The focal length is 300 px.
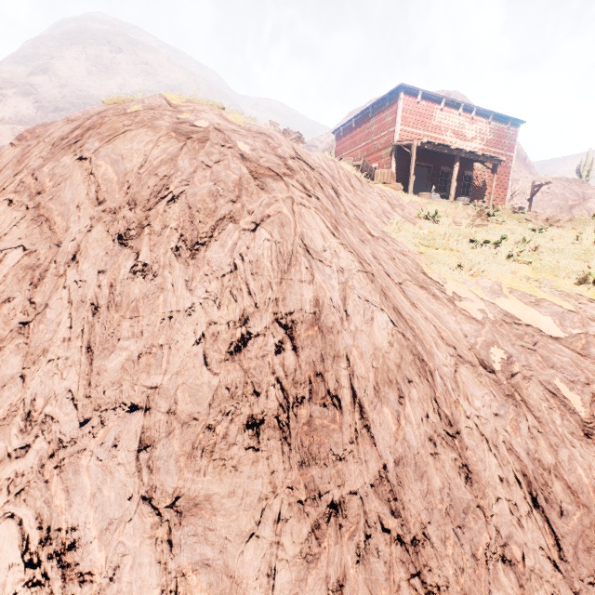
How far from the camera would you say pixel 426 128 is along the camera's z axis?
17938 millimetres

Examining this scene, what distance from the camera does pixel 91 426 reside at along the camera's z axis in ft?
8.41

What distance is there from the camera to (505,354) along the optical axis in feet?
12.2

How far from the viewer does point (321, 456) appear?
257 cm

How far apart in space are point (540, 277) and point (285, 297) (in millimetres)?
4907

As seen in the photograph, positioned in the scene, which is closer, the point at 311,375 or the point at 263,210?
the point at 311,375

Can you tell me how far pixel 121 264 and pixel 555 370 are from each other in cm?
516

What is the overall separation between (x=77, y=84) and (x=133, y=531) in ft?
332

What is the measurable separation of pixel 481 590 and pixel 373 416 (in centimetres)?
152

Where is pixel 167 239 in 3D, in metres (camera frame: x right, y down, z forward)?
(-1.40, -0.63, 3.22)

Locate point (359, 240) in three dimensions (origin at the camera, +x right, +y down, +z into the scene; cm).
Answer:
(87, -81, 421)

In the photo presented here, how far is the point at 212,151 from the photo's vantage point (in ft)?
12.8

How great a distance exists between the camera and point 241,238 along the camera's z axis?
3.19m

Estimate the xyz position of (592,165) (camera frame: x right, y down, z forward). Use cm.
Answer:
(3522, -1570, 3550)

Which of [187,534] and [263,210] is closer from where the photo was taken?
[187,534]

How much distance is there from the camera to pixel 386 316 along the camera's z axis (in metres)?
3.27

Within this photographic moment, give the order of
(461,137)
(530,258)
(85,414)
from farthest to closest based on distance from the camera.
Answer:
1. (461,137)
2. (530,258)
3. (85,414)

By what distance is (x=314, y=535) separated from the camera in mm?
2395

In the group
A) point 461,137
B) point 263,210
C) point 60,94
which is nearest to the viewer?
point 263,210

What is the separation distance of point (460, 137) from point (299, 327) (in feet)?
71.5

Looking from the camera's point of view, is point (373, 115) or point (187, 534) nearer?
point (187, 534)

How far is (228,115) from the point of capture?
6.04 metres

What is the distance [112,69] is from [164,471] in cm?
11028
